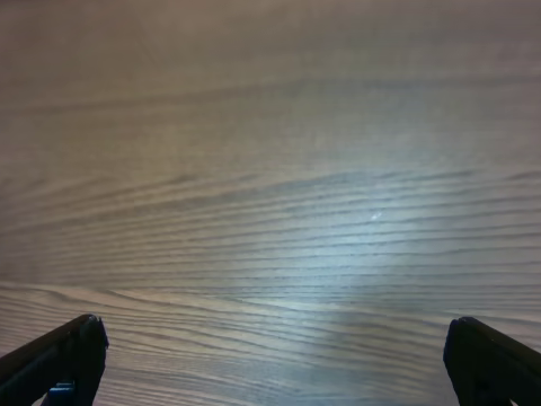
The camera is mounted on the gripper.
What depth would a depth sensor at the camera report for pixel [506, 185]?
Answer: Pixel [506, 185] lies at roughly 306 millimeters from the camera.
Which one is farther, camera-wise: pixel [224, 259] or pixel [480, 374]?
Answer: Depth comparison of pixel [224, 259] and pixel [480, 374]: the farther is pixel [224, 259].
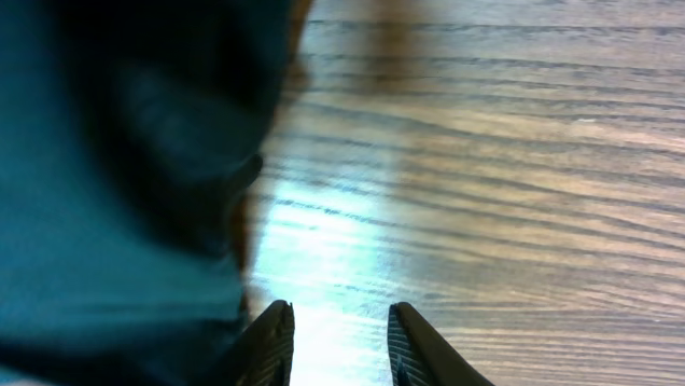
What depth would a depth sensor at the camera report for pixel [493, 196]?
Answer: Pixel [493, 196] lies at roughly 115 millimeters from the camera.
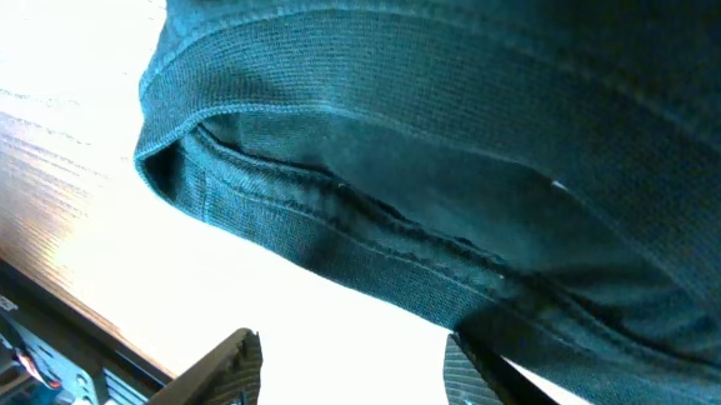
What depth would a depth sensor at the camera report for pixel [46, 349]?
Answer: Pixel [46, 349] lies at roughly 281 millimeters from the camera.
